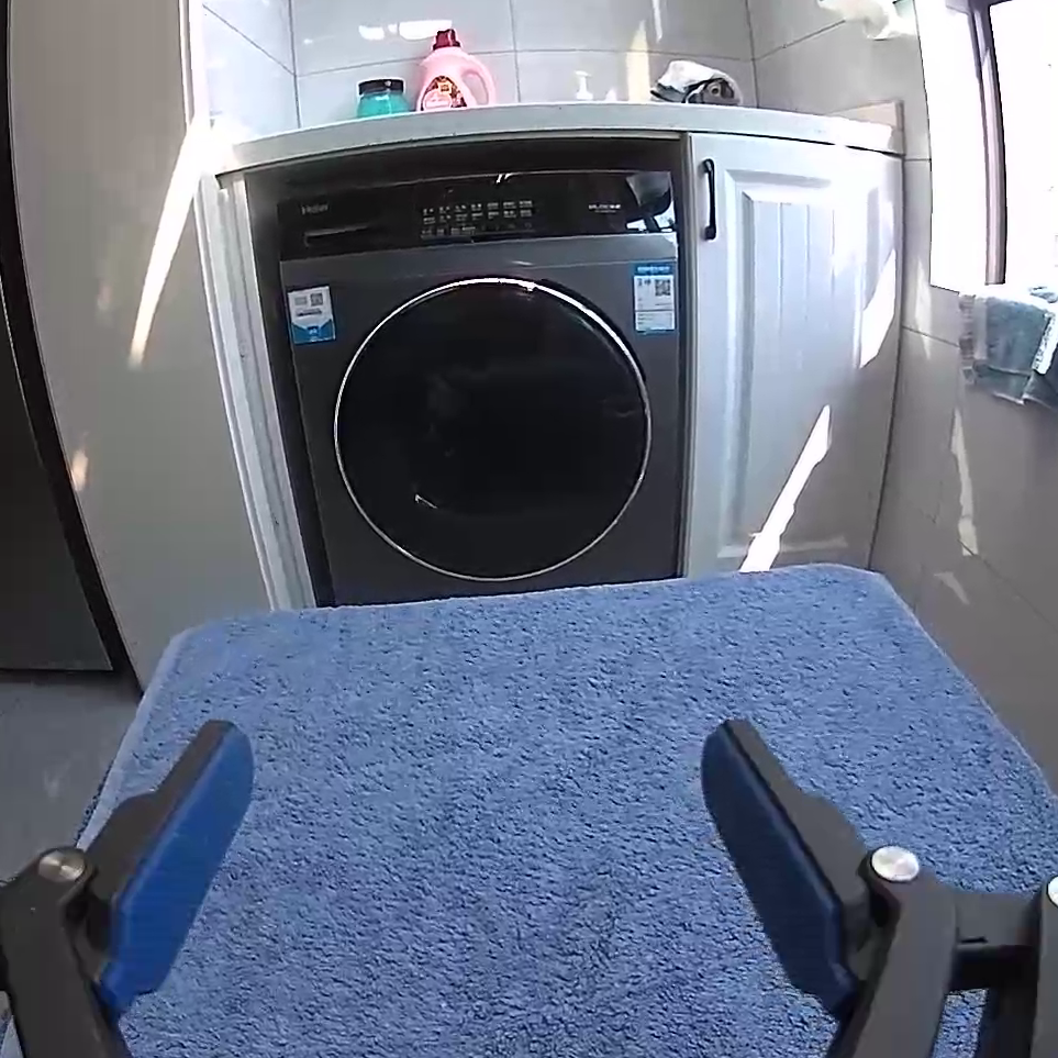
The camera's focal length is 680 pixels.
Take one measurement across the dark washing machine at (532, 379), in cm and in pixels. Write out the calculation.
Real span ≈ 60.5 cm
Edge pixels: (297, 402), (684, 365)
Apparent span = √((684 - 297)² + (402 - 365)²) = 389 px
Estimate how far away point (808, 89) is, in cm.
107.4
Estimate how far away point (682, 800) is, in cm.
34.1
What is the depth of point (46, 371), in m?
0.897
